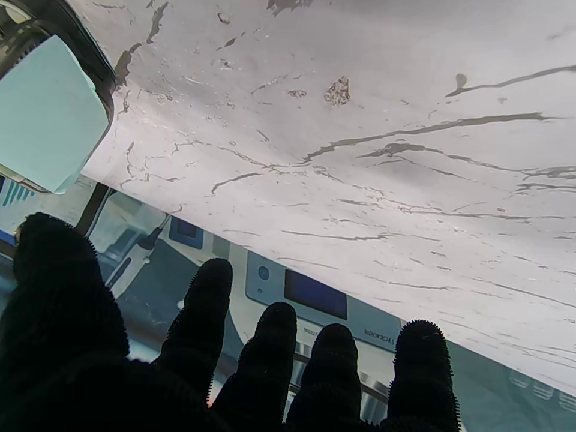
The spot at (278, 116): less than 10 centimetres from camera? No
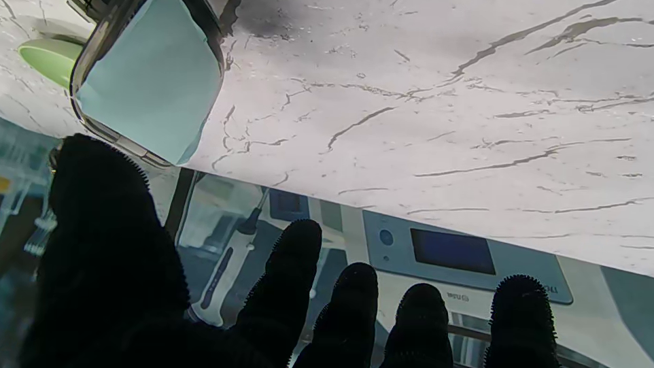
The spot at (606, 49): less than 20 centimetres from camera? Yes
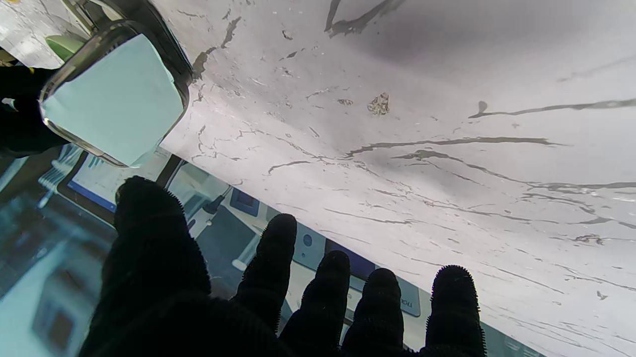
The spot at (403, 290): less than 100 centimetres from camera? Yes
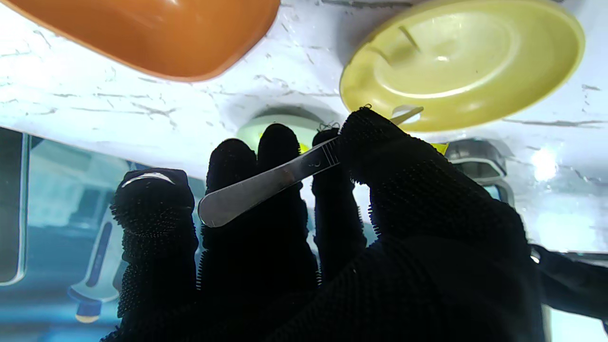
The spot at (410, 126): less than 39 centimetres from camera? Yes
